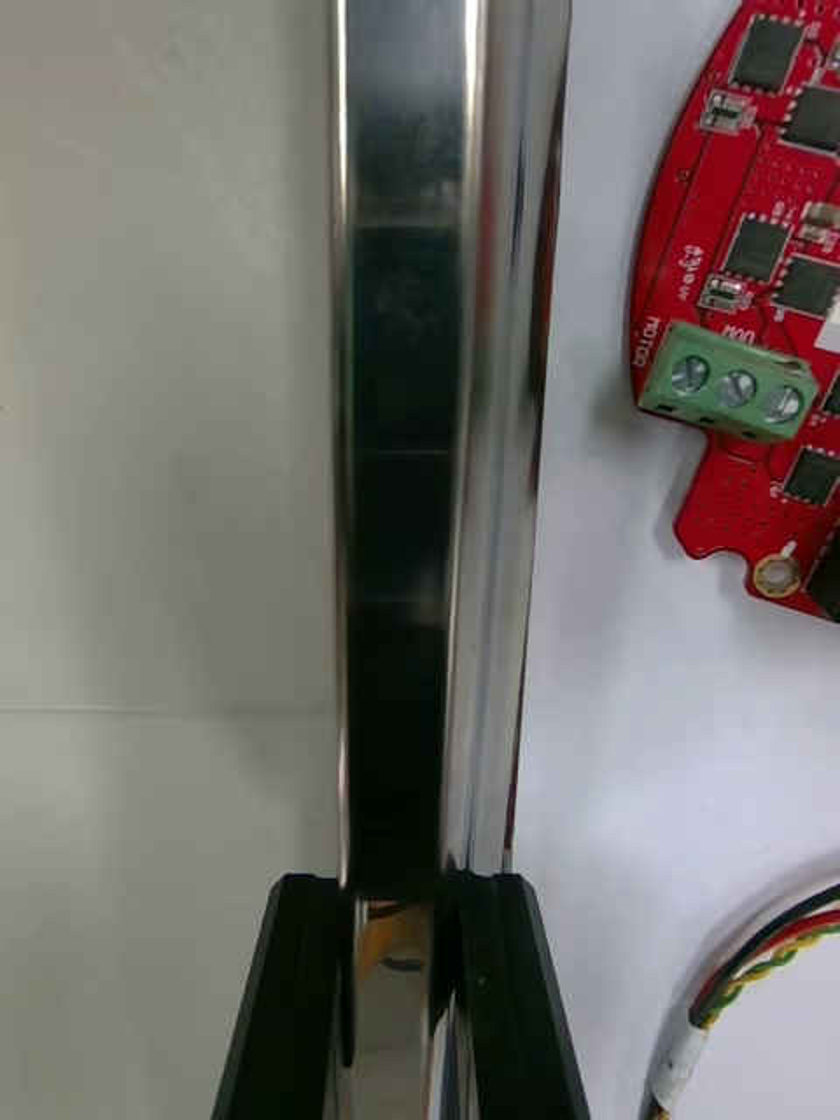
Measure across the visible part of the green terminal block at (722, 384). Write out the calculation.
Actual span ≈ 1.6 cm
Edge pixels: (655, 362), (808, 413)
Span in pixels = sqrt((808 - 655)^2 + (413 - 362)^2) = 161 px
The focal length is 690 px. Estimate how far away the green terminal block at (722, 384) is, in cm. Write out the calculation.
Distance from the camera = focal length * actual span / span in pixels = 690 * 1.6 / 161 = 6.9 cm
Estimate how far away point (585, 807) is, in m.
0.112
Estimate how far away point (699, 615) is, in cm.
9.8
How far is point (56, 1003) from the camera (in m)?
0.138
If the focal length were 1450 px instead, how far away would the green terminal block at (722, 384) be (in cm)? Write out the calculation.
Distance from the camera = focal length * actual span / span in pixels = 1450 * 1.6 / 161 = 14.4 cm
